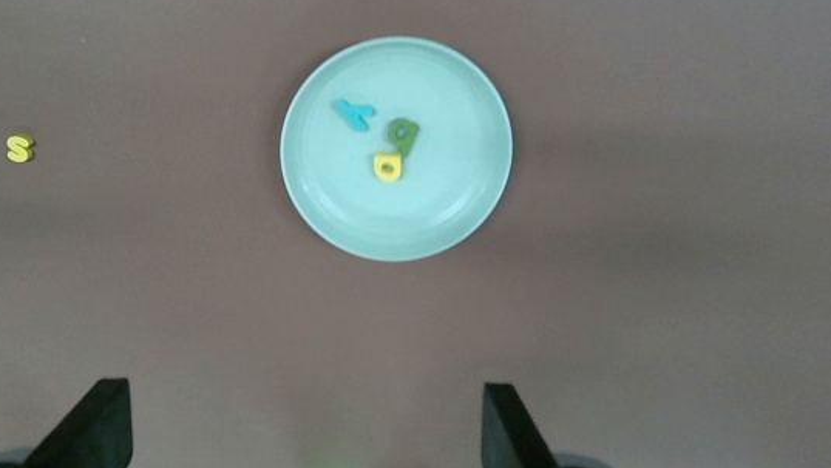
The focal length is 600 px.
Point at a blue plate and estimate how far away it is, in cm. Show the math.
Position in the image: (442, 156)
Endpoints: (280, 149), (512, 149)
Apparent size = 512 − 280 = 232 px
True size ≈ 19.7 cm
Distance from the camera = focal length × true size ÷ apparent size = 600 × 19.7 ÷ 232 = 50.9 cm
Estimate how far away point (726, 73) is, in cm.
50.3
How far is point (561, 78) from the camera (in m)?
0.509
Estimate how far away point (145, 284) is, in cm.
58.6
